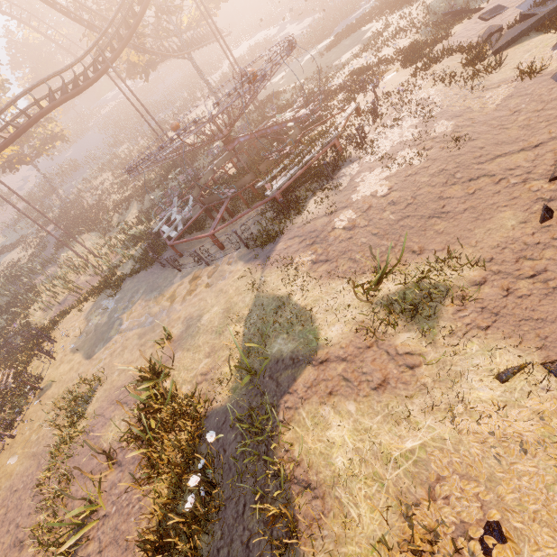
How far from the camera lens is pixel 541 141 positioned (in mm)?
6758

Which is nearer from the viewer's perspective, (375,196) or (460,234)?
(460,234)

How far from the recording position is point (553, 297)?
177 inches

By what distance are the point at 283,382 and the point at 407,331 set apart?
2624 mm

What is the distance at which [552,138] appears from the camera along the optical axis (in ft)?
21.7

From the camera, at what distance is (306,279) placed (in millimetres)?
7672

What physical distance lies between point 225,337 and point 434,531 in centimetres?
571

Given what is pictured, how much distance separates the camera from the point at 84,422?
8847 mm

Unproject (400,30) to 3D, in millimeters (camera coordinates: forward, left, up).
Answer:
(17322, -7325, 14897)

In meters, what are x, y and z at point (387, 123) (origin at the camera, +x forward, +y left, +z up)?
(10.97, -4.13, 5.87)

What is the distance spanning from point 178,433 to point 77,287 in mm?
17832

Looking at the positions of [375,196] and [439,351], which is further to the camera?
[375,196]

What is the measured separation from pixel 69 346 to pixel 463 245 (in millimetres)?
16676

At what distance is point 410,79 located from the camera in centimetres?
1269

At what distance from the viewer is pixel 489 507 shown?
3.23 m

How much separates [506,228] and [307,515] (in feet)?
20.5

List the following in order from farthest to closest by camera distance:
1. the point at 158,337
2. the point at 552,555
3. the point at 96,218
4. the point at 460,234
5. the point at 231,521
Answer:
the point at 96,218 → the point at 158,337 → the point at 460,234 → the point at 231,521 → the point at 552,555

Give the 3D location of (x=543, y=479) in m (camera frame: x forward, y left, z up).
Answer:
(3.11, -2.86, -2.17)

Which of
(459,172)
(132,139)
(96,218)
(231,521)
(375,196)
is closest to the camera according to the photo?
(231,521)

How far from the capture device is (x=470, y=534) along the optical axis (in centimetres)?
318

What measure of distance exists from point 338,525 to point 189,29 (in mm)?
41438

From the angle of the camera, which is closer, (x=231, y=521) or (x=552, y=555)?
(x=552, y=555)

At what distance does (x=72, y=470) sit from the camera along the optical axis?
7.64 meters
